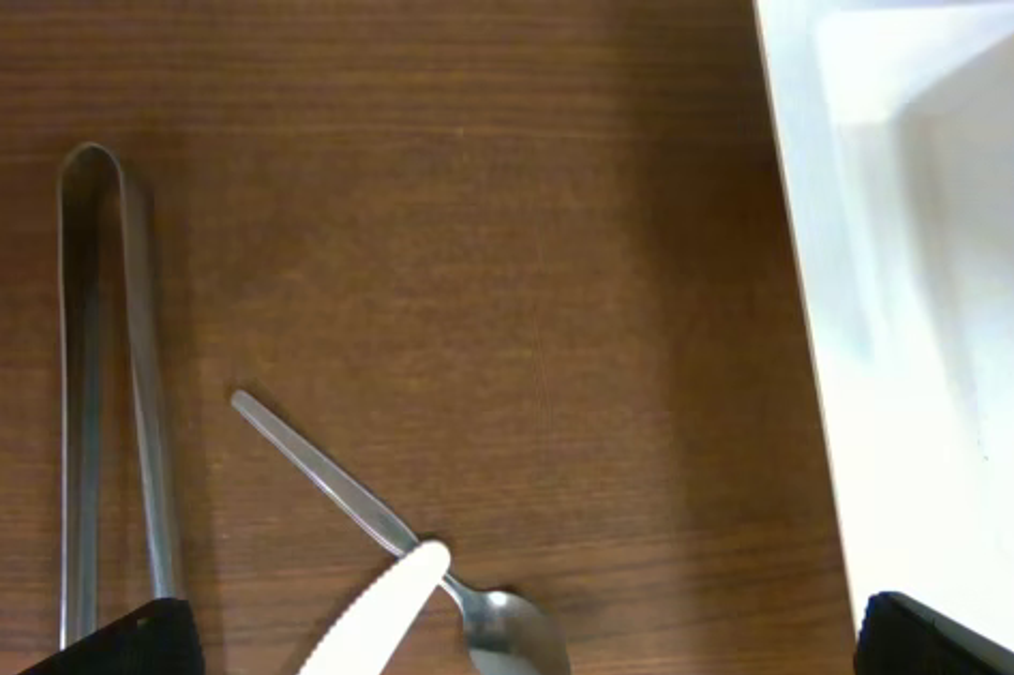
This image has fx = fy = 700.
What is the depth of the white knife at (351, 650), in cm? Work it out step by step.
Real span ≈ 2.1 cm
Endpoints: (325, 634), (382, 669)
Span in the image = √((382 − 325)² + (669 − 634)²) = 67 px
Distance = focal length × real span / span in the image = 700 × 2.1 / 67 = 21.9 cm
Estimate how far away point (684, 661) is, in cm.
22.7
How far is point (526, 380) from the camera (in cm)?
23.3
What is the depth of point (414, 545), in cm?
22.5
